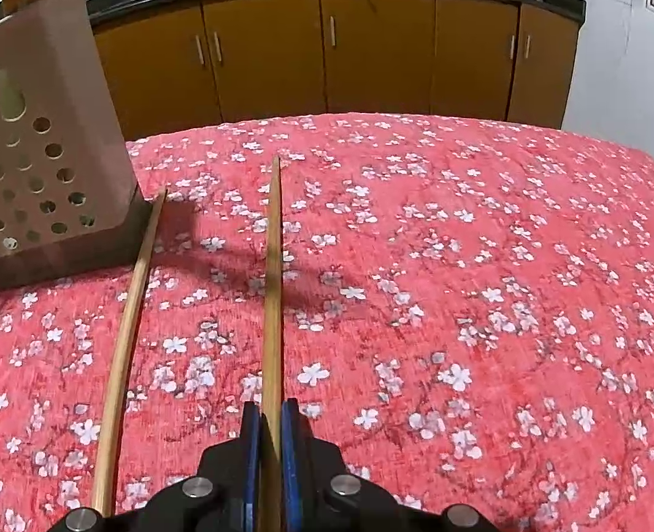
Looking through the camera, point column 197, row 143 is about 0.281 m away.
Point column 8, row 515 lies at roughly 0.081 m from the camera.
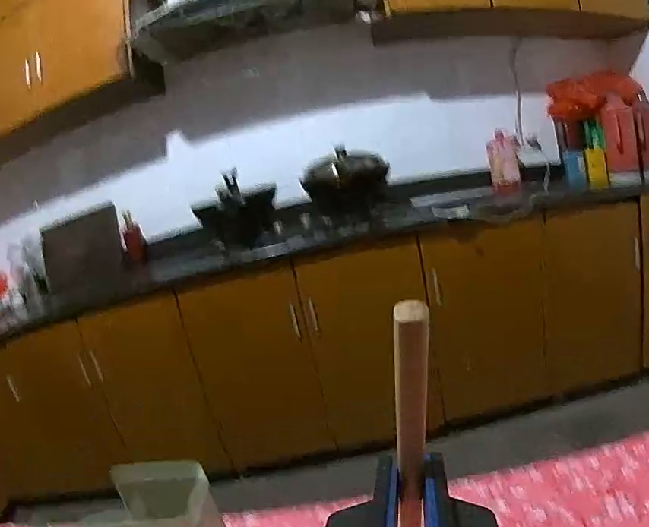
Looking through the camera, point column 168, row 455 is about 1.494 m away.
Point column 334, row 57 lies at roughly 1.826 m from the camera.
